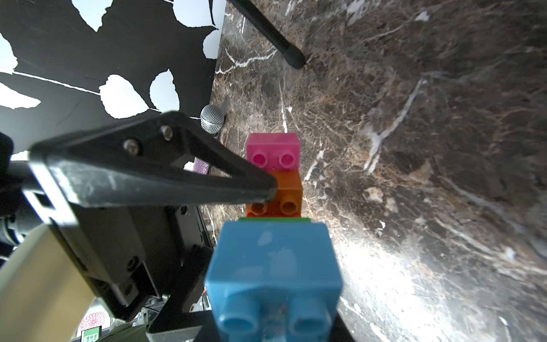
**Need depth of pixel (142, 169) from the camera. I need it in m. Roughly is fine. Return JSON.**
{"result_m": 0.07}

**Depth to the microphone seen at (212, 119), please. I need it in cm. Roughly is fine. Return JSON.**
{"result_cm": 40}

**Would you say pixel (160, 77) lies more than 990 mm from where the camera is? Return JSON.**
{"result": false}

